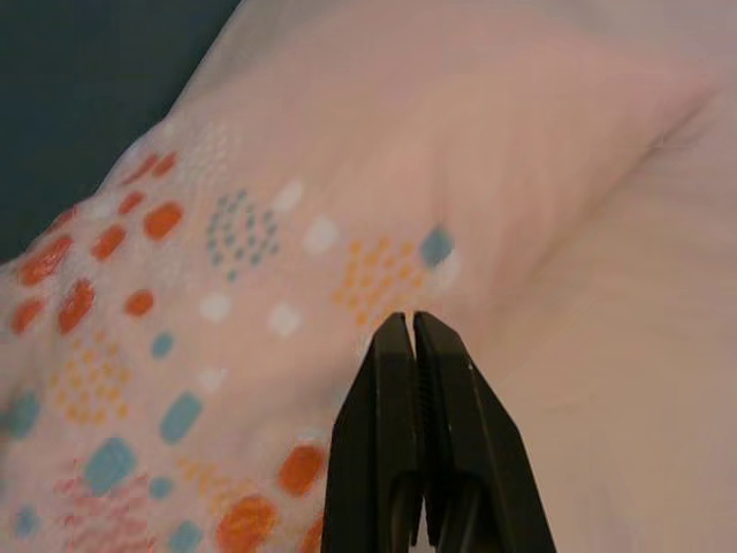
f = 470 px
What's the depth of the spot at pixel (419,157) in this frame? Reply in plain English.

It's roughly 0.29 m from the lens.

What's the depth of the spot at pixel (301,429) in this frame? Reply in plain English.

It's roughly 0.27 m from the lens.

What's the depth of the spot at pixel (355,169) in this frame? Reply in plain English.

It's roughly 0.29 m from the lens.

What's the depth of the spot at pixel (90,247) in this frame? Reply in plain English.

It's roughly 0.32 m from the lens.

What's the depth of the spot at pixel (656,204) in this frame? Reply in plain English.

It's roughly 0.35 m from the lens.

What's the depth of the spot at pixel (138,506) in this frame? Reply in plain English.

It's roughly 0.25 m from the lens.

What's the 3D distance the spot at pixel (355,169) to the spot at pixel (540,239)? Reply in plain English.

That's roughly 0.13 m.

